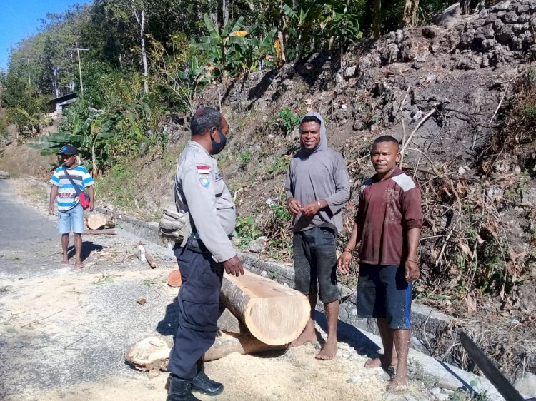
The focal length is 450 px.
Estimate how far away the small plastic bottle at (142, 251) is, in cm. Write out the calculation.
Edges: (140, 242), (142, 262)
Physical size ≈ 32.6 cm
Apparent size = √((142 - 140)² + (262 - 242)²) = 20 px
Depth = focal length · physical size / apparent size = 450 · 32.6 / 20 = 733.5 cm
